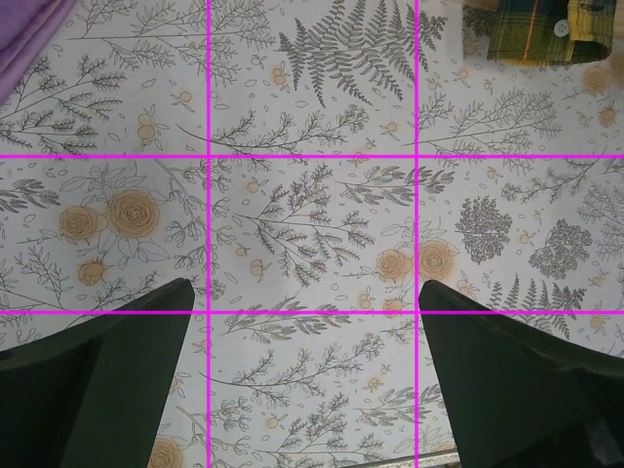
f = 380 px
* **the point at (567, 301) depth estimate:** 14.8 inches
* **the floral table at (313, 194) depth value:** 12.8 inches
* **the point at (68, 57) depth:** 11.3 inches
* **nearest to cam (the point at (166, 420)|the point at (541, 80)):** The point at (166, 420)
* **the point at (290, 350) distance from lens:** 12.8 inches
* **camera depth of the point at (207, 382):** 12.3 inches
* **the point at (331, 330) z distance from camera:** 13.0 inches
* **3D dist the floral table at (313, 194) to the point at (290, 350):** 5.3 inches
